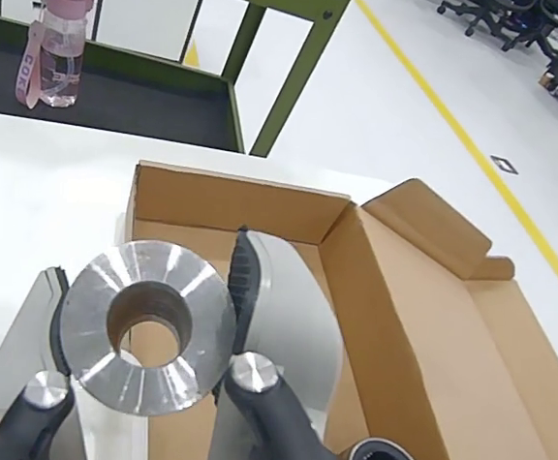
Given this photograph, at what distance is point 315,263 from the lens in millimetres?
488

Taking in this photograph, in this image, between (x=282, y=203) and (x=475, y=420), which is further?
(x=282, y=203)

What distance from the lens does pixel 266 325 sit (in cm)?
10.3

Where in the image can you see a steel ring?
[134,383]

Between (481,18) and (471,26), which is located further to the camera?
(481,18)

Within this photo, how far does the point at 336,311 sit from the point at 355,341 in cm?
4.1

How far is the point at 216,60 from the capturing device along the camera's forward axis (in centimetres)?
218.9

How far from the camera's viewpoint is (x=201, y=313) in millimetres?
111

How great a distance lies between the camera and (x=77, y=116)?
80.2cm

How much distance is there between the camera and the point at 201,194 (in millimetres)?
430

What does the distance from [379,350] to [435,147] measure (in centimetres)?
211.7

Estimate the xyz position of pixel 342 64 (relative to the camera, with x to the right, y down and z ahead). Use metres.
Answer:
(0.316, -0.878, 2.660)

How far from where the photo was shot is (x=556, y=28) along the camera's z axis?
4.24 m

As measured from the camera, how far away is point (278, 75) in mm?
2280

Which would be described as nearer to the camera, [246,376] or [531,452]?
[246,376]

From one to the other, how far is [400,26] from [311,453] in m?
3.83

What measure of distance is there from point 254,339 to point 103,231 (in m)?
0.35

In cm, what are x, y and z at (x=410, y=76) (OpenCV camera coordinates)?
(71.7, -86.8, 290.0)
